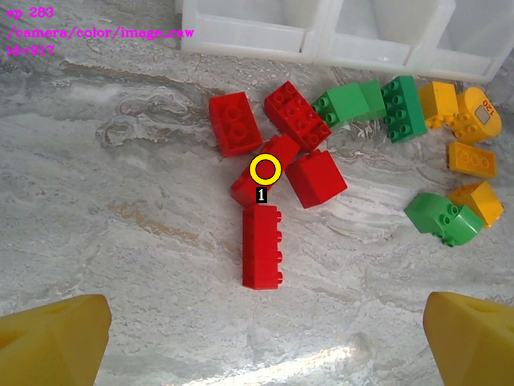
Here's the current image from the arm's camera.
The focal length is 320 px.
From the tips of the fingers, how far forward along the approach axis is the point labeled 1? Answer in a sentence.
Depth-wise, along the approach, the point labeled 1 lies in front of the fingers by 6.6 in.
